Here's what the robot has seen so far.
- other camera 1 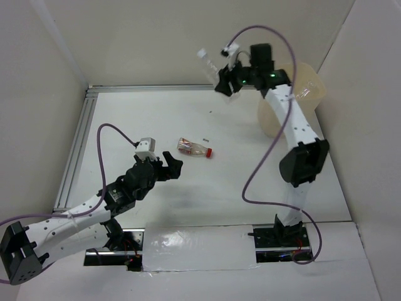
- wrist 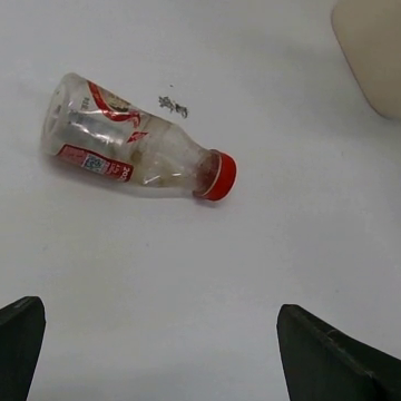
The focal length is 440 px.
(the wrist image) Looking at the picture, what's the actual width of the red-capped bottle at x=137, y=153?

5.2 cm, roughly.

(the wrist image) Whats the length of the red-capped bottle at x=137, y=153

Roughly 15.0 cm at its longest.

